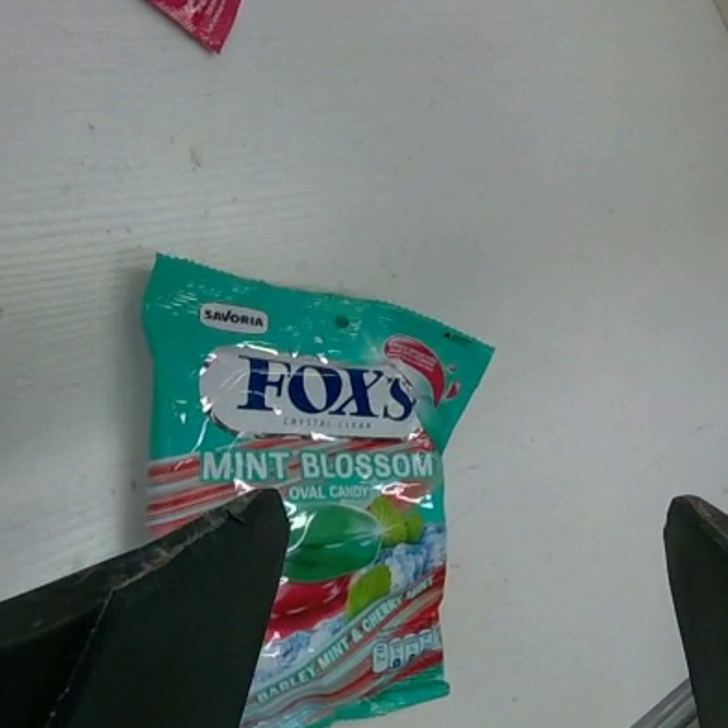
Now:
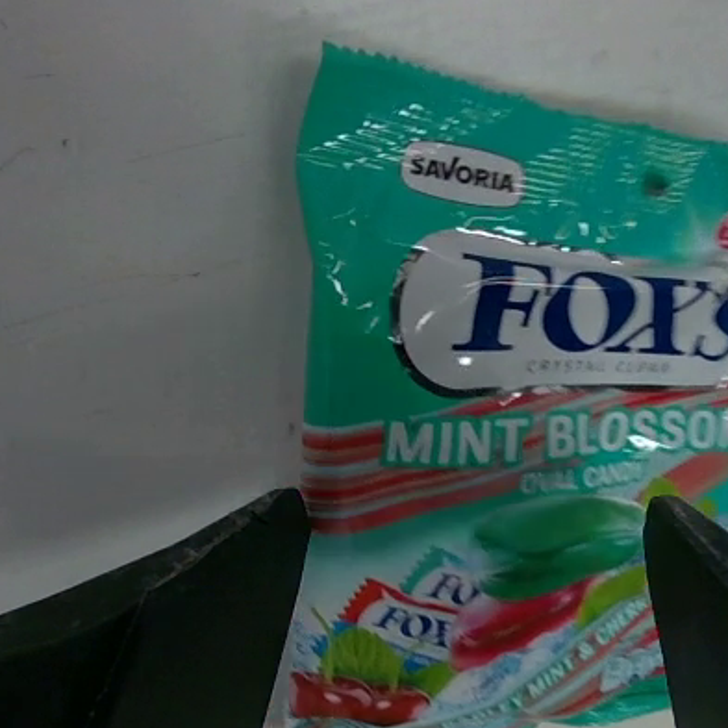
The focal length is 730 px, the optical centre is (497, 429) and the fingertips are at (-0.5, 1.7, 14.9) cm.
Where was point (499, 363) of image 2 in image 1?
[266, 418]
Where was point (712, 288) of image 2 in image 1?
[384, 374]
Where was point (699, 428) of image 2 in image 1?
[399, 464]
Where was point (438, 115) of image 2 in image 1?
[217, 290]
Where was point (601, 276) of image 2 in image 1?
[318, 368]
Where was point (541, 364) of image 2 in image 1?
[292, 420]
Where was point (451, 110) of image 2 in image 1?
[224, 287]
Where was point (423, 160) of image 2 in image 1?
[211, 312]
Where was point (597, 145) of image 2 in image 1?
[307, 304]
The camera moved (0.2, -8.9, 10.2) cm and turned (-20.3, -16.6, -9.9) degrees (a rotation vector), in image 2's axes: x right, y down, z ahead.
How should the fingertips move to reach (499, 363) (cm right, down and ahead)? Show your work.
Match in image 1: (266, 418)
Lens distortion: small
Corrected for the turn = (266, 418) rotated by (20.3, 16.6, 9.9) degrees = (505, 129)
Disparity in y = 129 − 363 = -234 px
Pixels from centre = 129 − 429 = -300 px
Depth = (focal length × move down − pixels from centre × move ahead) ÷ disparity = (730 × (-8.9) − (-300) × 10.2) ÷ (-234) = (-6497 − (-3060)) ÷ (-234) = -3437 ÷ (-234) = 14.7 cm
Right of the camera = (x − centre x) × depth ÷ focal length = (499 − 497) × 14.7 ÷ 730 = 0.0 cm
Down from the camera = (y − centre y) × depth ÷ focal length = (363 − 429) × 14.7 ÷ 730 = -1.3 cm
Offset = (right, down, depth) − fingertips = (0.0, -1.3, 14.7) − (-0.5, 1.7, 14.9) = (0.5, -3.0, -0.2) cm
Between the fingers? no
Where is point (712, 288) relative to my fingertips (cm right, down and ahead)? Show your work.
Match in image 1: (384, 374)
Lens distortion: small
Corrected for the turn = (384, 374) rotated by (20.3, 16.6, 9.9) degrees = (634, 92)
Disparity in y = 92 − 288 = -196 px
Pixels from centre = 92 − 429 = -337 px
Depth = (focal length × move down − pixels from centre × move ahead) ÷ disparity = (730 × (-8.9) − (-337) × 10.2) ÷ (-196) = (-6497 − (-3437.4)) ÷ (-196) = -3059.6 ÷ (-196) = 15.6 cm
Right of the camera = (x − centre x) × depth ÷ focal length = (712 − 497) × 15.6 ÷ 730 = 4.6 cm
Down from the camera = (y − centre y) × depth ÷ focal length = (288 − 429) × 15.6 ÷ 730 = -3.0 cm
Offset = (right, down, depth) − fingertips = (4.6, -3.0, 15.6) − (-0.5, 1.7, 14.9) = (5.1, -4.7, 0.7) cm
Between the fingers? no
